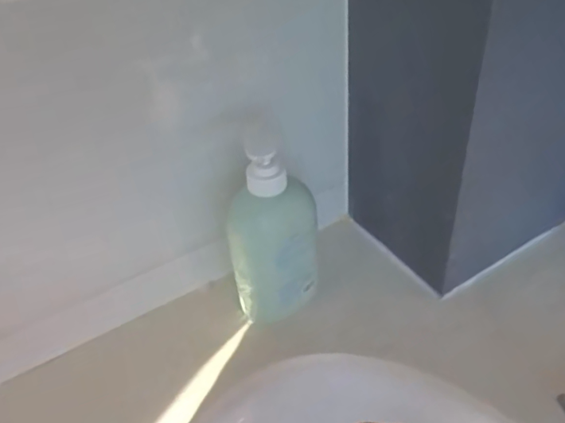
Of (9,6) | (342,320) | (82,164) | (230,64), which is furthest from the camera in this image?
(230,64)

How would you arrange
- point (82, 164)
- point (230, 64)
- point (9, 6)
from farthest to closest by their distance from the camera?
1. point (230, 64)
2. point (82, 164)
3. point (9, 6)

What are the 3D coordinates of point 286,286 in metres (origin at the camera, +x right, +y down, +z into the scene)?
(0.004, 0.072, 0.512)

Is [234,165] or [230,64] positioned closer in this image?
[234,165]

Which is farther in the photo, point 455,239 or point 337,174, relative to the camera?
point 337,174

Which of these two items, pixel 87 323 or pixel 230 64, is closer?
pixel 87 323

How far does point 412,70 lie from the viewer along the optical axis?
484mm

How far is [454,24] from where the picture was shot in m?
0.431

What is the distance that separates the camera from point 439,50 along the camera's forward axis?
45.4 cm

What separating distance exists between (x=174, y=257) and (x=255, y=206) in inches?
5.59

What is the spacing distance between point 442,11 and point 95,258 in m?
0.394

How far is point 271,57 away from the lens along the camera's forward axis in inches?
24.32

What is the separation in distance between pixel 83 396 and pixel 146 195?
22.7cm

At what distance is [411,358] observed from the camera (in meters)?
0.522

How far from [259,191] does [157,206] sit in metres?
0.130

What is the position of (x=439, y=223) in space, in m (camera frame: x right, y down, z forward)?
(0.150, 0.012, 0.509)

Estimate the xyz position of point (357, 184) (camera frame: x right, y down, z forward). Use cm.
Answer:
(8.6, -3.1, 61.2)

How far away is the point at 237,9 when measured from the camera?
55.5 cm

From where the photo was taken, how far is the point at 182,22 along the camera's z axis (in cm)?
53.1

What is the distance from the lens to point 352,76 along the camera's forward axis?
1.814 ft

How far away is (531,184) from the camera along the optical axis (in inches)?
21.48

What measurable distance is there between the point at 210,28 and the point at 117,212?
215 mm

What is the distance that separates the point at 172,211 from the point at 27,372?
21.7cm
